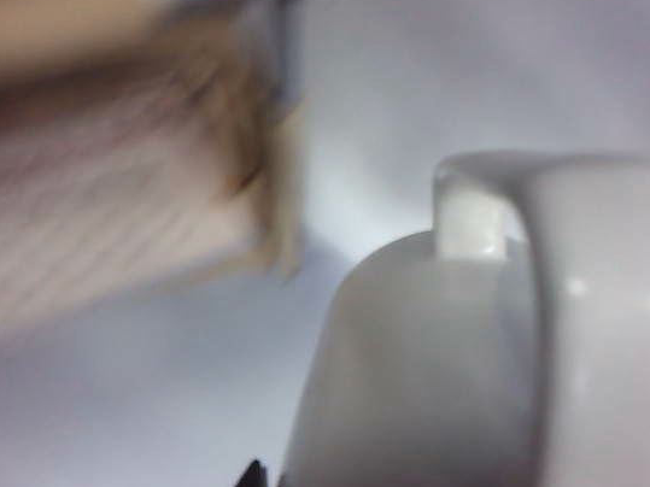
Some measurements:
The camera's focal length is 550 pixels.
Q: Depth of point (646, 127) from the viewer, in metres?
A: Point (646, 127) sits about 0.26 metres away.
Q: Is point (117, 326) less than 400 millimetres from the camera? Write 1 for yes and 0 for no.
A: 1
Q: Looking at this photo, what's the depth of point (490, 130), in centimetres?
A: 25 centimetres or so.
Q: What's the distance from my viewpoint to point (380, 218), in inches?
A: Approximately 10 inches.
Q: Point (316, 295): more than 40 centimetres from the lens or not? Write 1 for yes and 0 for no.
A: 0
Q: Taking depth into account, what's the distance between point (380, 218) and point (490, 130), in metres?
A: roughly 0.07 metres
